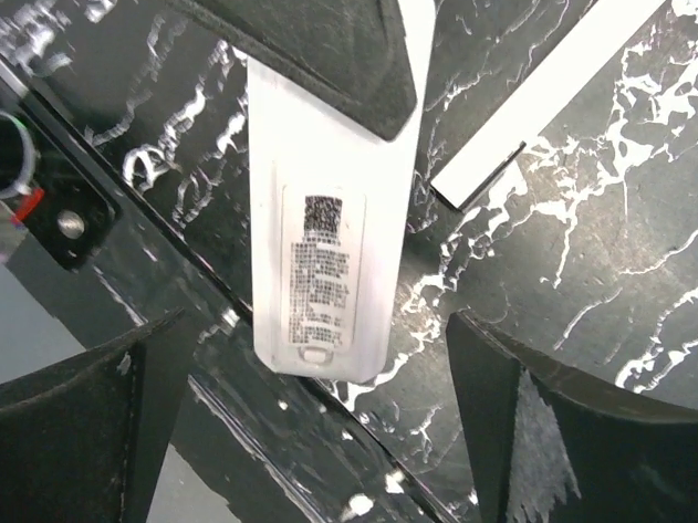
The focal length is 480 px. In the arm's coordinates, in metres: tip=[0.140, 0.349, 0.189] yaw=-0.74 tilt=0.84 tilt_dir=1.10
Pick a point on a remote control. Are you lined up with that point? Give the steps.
Remote control: at (323, 268)
Where the gripper would land, going straight down: (322, 316)
Gap right in the picture: about 0.003 m
Gap up in the picture: about 0.016 m
Picture right, in the arm's axes = (cos(yaw), sin(yaw)) = (cos(-0.74), sin(-0.74)) = (0.738, -0.674)
Picture up, in the arm's axes = (-sin(yaw), cos(yaw)) = (0.674, 0.738)
Move = gap right * picture right + gap up * picture up = 0.003 * (0.738, -0.674) + 0.016 * (0.674, 0.738) = (0.013, 0.010) m
Goal = tip + move = (0.140, 0.349) + (0.013, 0.010) = (0.153, 0.359) m
Length of the move = sqrt(0.013^2 + 0.010^2) = 0.016 m
Lined up (within 0.02 m)? 0.016 < 0.02, so yes
